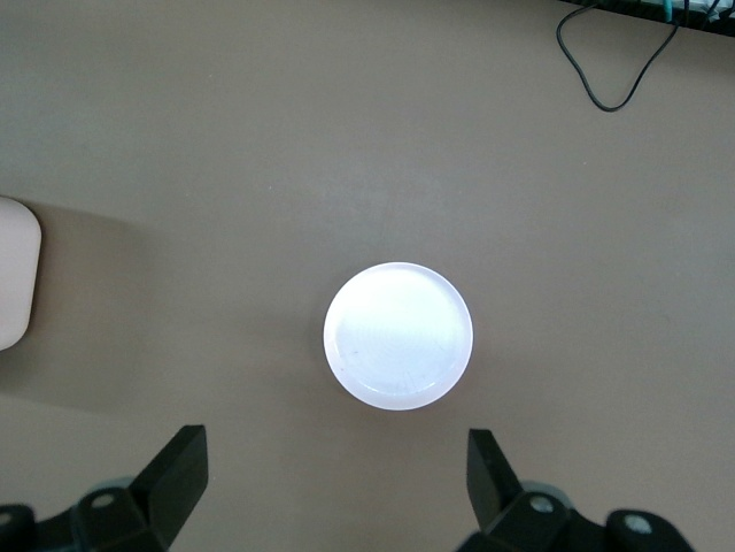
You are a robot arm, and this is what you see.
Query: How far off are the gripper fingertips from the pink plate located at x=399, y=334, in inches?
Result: 16
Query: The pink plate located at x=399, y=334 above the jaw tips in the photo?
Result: yes
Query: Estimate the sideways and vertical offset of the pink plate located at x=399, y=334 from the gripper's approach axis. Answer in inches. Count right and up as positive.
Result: [2, -2]
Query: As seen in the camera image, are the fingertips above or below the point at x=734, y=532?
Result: above
